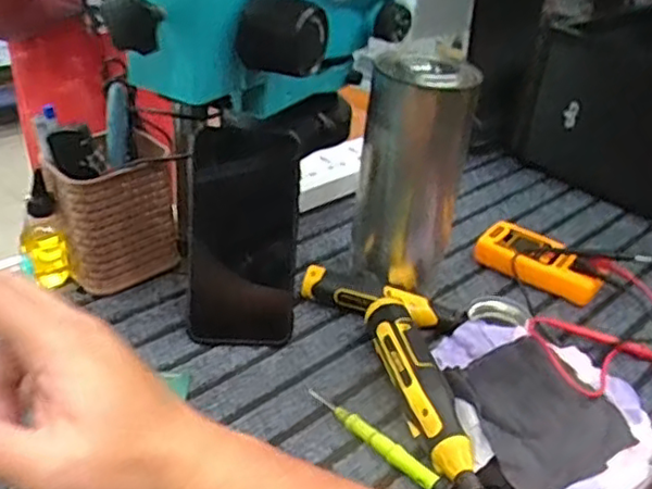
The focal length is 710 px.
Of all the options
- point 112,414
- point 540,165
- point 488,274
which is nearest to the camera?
point 112,414

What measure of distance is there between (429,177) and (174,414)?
1.041 ft

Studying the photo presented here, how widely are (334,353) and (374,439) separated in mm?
101

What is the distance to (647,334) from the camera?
0.61 meters

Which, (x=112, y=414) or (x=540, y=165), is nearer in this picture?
(x=112, y=414)

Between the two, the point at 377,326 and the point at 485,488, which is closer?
the point at 485,488

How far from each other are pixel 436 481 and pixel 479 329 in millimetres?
164

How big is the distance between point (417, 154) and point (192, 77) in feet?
0.70

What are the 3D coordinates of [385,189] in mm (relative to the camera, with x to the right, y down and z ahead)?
(50, -46, 592)

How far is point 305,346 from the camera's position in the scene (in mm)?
565

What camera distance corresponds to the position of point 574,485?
45.3 cm

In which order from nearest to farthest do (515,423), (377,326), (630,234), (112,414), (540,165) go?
(112,414) < (515,423) < (377,326) < (630,234) < (540,165)

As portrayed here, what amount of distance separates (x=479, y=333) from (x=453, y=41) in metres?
0.44

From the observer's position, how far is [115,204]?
1.848 ft

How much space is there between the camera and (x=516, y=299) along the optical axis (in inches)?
24.55

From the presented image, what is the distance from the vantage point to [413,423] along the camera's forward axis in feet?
1.58

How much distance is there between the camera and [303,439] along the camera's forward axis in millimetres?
483

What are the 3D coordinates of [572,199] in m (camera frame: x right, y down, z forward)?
(0.309, -0.057, 0.877)

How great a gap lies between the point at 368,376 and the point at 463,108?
0.22 metres

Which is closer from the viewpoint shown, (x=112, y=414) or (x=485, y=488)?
(x=112, y=414)

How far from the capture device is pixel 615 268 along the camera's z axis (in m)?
0.65

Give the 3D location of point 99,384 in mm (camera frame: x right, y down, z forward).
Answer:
(-107, 66, 339)

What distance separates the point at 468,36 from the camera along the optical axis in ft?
2.77
